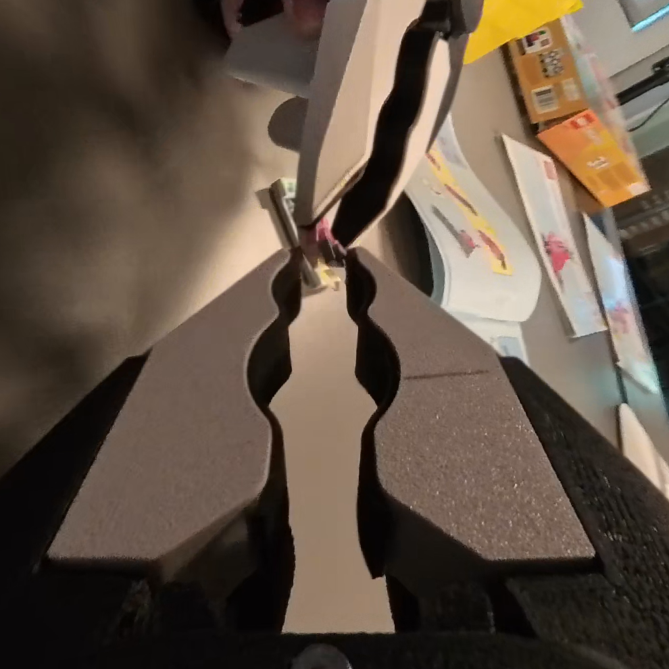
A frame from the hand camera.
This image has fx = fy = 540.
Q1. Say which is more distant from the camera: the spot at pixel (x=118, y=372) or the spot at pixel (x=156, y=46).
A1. The more distant is the spot at pixel (x=156, y=46).

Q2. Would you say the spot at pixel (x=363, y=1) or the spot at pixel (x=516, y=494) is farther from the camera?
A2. The spot at pixel (x=363, y=1) sits farther back.

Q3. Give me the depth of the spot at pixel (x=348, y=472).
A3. It's about 0.215m away.

